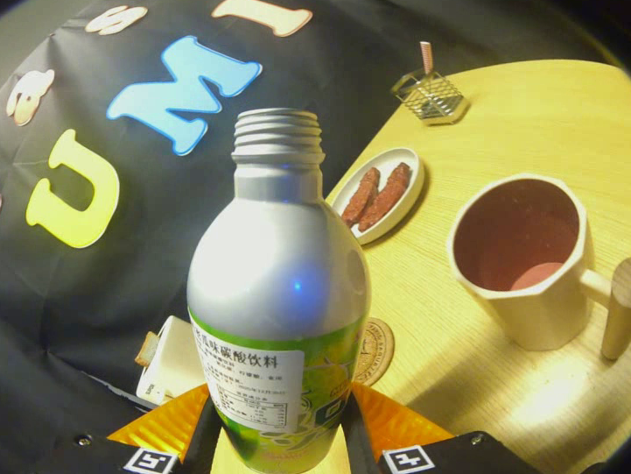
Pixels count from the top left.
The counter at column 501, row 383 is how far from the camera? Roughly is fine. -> 16 cm
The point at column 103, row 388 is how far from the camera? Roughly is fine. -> 56 cm
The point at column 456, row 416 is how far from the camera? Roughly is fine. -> 16 cm
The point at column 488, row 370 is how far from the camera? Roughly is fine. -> 18 cm
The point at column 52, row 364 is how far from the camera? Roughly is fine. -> 49 cm
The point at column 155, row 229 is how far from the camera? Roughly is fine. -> 59 cm
